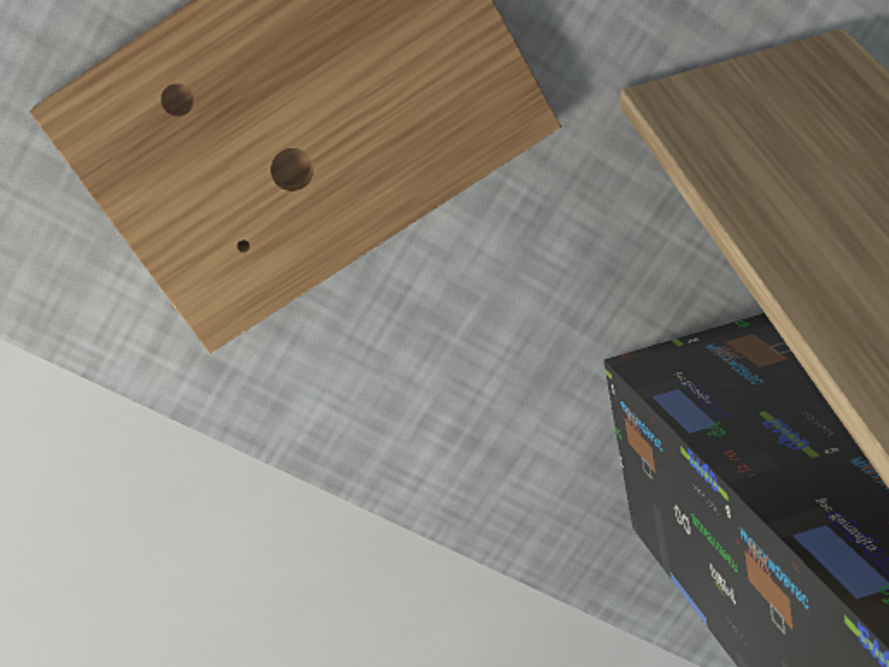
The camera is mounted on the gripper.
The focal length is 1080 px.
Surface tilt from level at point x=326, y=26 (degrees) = 0
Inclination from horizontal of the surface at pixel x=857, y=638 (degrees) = 90
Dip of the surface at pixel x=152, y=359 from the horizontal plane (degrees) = 0
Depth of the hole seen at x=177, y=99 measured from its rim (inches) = 0.3
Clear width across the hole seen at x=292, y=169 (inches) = 0.5
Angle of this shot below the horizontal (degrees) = 66
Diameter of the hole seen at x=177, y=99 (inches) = 0.4
